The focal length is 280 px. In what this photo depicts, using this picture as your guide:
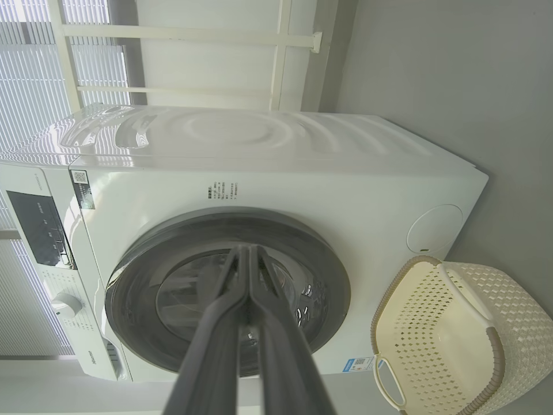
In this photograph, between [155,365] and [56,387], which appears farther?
[56,387]

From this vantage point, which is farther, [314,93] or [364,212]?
[314,93]

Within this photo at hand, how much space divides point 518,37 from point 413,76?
0.844ft

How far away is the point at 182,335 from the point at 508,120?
72.4 centimetres

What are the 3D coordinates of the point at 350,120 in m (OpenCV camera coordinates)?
(0.185, -0.220, 0.739)

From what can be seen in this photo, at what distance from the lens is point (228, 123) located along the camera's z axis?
0.61 m

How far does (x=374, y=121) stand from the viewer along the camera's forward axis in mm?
759

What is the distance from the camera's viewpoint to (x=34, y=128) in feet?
3.54

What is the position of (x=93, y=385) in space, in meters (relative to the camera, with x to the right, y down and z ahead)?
(-1.207, 1.182, 1.693)

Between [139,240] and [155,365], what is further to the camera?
[155,365]

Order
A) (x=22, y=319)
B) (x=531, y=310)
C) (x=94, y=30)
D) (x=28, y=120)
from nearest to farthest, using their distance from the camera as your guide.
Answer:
1. (x=531, y=310)
2. (x=94, y=30)
3. (x=28, y=120)
4. (x=22, y=319)

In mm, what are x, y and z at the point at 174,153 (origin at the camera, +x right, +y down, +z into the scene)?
(-167, -89, 444)

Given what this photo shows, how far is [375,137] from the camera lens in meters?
0.63

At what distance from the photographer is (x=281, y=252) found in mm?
509

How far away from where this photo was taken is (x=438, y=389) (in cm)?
54.8

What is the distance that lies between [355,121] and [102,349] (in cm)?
82.3

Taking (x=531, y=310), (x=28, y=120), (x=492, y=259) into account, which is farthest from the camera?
(x=28, y=120)

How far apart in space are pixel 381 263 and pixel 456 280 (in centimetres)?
13.8

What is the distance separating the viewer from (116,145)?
0.45 m

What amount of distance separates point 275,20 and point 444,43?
0.66 meters

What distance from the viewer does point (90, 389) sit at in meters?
1.68

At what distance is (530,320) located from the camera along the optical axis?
1.304 feet

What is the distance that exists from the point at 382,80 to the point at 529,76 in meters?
0.42
